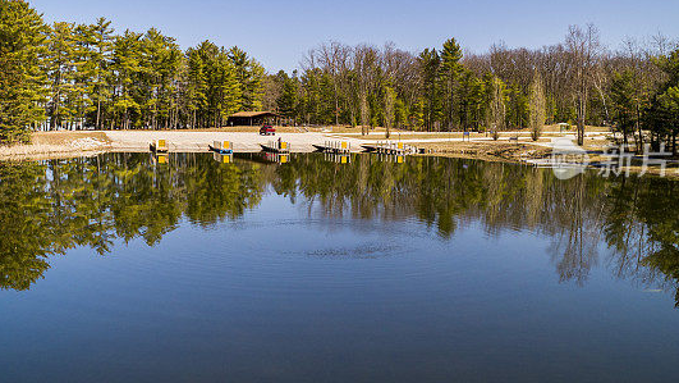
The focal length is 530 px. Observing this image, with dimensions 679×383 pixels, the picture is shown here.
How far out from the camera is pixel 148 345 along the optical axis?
28.2 feet

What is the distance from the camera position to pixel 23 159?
4064 cm

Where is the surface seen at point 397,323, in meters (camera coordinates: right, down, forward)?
(1.03, 2.36, 9.73)

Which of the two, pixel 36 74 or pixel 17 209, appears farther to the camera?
pixel 36 74

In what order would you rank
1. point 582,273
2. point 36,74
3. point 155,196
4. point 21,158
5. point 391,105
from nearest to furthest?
point 582,273
point 155,196
point 21,158
point 36,74
point 391,105

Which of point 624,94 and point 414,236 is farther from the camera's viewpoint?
point 624,94

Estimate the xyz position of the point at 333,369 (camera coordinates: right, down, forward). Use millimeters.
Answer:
(-102, 2587, 7912)

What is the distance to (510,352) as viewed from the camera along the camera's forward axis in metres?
8.63

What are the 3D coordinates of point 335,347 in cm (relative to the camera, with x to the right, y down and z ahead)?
(-7, 248, 863)

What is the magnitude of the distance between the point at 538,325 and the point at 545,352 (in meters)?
1.22

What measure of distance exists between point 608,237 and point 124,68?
71.0 metres

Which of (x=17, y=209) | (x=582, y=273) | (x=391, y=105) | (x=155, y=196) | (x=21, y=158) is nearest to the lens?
(x=582, y=273)

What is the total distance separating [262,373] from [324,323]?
2053 mm

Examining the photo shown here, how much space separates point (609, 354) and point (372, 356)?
151 inches

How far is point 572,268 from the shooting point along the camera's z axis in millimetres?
13854

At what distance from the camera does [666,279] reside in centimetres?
1287

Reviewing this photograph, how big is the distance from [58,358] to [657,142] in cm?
5282

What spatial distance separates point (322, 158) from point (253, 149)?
41.3 feet

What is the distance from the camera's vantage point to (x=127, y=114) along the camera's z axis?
77609 mm

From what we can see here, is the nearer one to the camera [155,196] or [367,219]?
[367,219]

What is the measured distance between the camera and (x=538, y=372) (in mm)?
8012

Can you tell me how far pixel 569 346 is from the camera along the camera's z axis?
8984 mm

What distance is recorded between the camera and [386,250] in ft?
49.0
